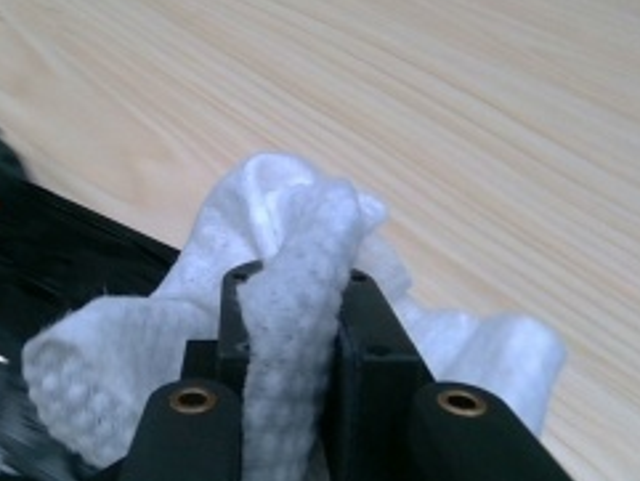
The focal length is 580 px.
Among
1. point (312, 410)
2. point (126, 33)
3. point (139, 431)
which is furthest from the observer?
point (126, 33)

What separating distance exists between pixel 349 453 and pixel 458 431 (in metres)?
0.016

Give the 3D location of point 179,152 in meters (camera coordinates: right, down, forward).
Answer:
(-0.050, -0.031, 0.202)

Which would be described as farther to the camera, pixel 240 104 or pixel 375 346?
pixel 240 104

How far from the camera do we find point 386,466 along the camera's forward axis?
2.91 inches

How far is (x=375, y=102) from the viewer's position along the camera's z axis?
9.20 inches

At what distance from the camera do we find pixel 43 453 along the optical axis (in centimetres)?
9.0

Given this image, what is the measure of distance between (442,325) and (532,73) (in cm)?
19.1

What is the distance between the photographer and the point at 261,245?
8.8 cm

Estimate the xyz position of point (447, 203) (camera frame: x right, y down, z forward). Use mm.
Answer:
(41, -12, 200)

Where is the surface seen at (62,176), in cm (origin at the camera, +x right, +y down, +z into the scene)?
(-8.8, -2.2, 18.8)

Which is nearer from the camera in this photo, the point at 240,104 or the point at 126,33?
the point at 240,104

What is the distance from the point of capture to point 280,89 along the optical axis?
23.4cm

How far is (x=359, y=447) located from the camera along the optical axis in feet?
0.238

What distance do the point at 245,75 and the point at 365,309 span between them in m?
0.176

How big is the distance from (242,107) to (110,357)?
6.41 inches

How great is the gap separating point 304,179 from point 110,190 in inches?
4.63

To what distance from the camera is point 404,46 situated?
26.4cm

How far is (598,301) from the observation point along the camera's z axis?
18.0 centimetres

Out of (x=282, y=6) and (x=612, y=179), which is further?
(x=282, y=6)

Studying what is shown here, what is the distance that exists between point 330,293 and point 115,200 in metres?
0.124

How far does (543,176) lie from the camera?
0.215 meters

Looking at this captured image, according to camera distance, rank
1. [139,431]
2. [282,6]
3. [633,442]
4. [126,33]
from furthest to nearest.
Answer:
1. [282,6]
2. [126,33]
3. [633,442]
4. [139,431]
